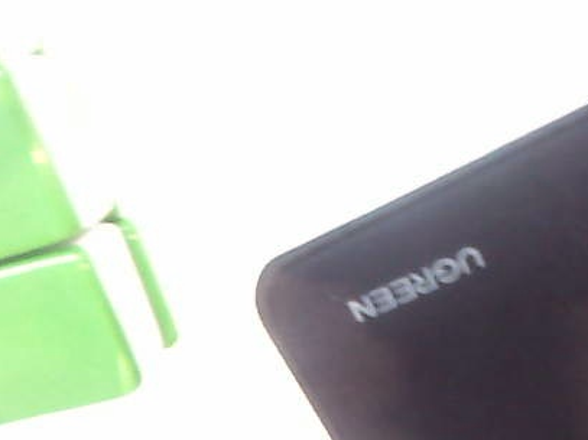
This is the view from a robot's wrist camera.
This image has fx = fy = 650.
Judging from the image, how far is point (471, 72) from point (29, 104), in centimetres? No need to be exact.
It comes to 10 cm.
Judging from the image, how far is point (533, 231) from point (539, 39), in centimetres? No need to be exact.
It comes to 5 cm.
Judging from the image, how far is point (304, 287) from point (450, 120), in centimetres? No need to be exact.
It comes to 6 cm.
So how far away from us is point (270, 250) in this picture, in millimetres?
Close to 170 mm.
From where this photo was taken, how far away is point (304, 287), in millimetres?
168 mm, roughly.
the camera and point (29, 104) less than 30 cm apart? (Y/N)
Y
